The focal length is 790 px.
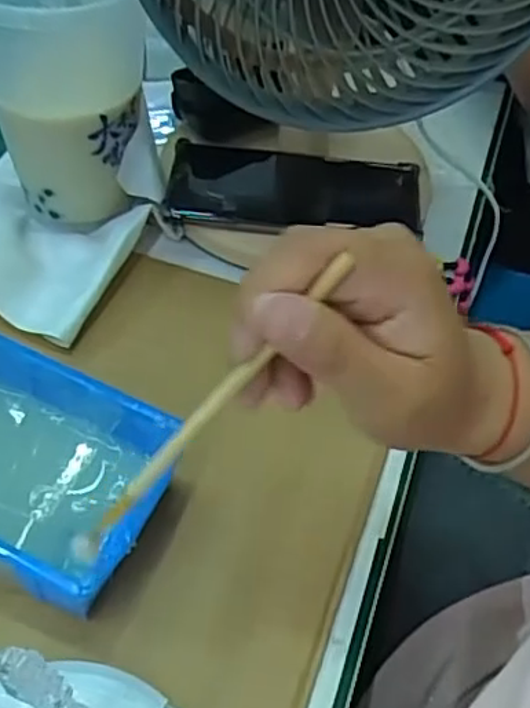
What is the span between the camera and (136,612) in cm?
36.1

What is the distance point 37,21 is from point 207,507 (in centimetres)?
25.8

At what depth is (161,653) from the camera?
352mm

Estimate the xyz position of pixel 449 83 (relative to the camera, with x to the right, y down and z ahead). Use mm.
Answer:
(94, -137, 404)

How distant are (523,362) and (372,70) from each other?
6.90 inches

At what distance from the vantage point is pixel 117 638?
35.5cm

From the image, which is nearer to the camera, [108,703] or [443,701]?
[108,703]

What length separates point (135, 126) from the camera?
48.7cm

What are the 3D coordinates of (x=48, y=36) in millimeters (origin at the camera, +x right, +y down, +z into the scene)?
(-111, -163, 408)

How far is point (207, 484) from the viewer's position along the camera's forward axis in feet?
1.284

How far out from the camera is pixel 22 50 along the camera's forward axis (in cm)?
41.5

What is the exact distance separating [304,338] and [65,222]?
327mm

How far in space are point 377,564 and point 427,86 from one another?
24.4 cm

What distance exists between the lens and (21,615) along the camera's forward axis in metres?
0.363

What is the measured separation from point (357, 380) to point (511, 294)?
0.722 metres

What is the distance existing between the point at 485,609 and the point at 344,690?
139mm

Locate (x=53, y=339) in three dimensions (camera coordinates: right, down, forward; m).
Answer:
(-0.123, -0.008, 0.456)

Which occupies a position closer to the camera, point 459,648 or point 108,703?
point 108,703

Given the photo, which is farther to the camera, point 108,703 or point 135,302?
point 135,302

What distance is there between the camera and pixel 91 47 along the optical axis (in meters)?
0.426

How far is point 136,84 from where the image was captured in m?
0.471
